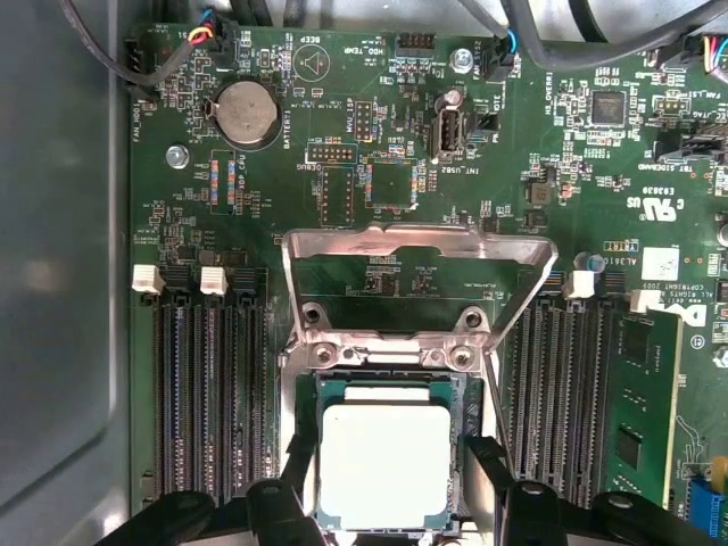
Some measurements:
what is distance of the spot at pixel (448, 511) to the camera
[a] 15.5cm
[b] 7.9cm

[a]

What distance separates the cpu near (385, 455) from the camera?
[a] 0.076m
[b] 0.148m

[b]

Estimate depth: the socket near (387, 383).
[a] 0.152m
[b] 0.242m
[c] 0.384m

[a]

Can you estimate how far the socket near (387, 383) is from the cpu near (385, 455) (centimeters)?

2.3cm.

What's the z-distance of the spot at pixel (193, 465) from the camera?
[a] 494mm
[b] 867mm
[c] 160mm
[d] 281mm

[c]

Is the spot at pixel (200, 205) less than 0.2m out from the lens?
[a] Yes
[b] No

[a]

